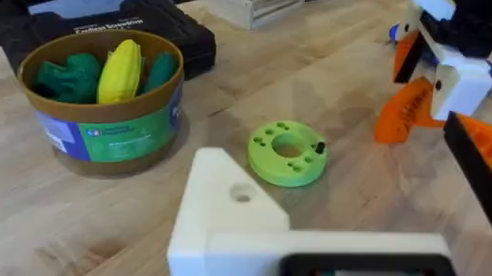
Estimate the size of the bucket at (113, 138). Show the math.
True size ≈ 15.2 cm
Opposite edges: (100, 31), (100, 176)
Apparent size = 176 - 31 = 145 px
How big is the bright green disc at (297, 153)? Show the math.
True size ≈ 8.6 cm
Opposite edges: (248, 153), (327, 153)
Apparent size = 327 - 248 = 79 px
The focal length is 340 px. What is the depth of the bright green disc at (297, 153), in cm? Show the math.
Distance from the camera = focal length × true size / apparent size = 340 × 8.6 / 79 = 37.0 cm
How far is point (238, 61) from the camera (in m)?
0.543
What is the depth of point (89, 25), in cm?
45.0
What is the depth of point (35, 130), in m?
0.377
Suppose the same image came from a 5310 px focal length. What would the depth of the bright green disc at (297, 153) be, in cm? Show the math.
Distance from the camera = focal length × true size / apparent size = 5310 × 8.6 / 79 = 578.1 cm
